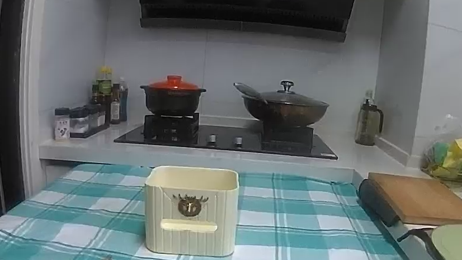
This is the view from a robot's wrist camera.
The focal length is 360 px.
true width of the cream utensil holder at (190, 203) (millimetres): 155
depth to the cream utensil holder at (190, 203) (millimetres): 583
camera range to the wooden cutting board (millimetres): 761
